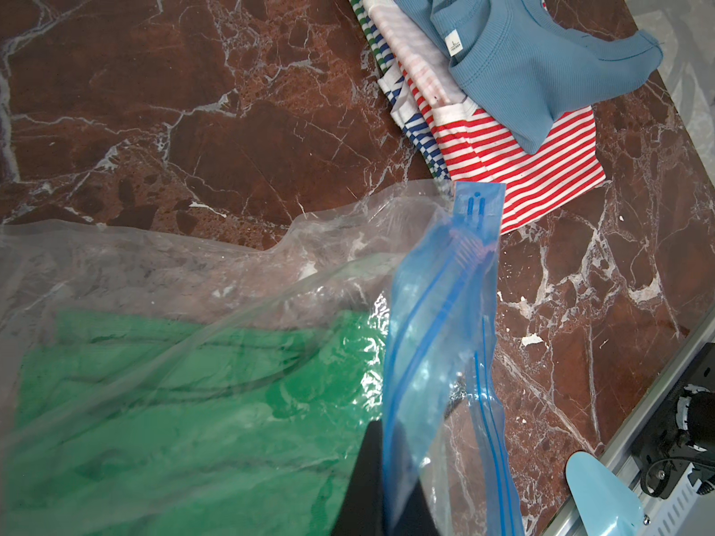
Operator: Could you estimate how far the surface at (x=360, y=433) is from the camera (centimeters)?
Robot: 24.0 centimeters
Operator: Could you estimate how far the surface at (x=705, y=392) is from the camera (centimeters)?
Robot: 32.4 centimeters
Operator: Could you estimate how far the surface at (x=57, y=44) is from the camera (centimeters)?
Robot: 23.8 centimeters
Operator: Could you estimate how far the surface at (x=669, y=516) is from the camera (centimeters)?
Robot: 32.6 centimeters
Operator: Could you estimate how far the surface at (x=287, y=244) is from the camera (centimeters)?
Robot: 26.0 centimeters
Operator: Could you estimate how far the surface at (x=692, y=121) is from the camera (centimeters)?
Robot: 41.2 centimeters
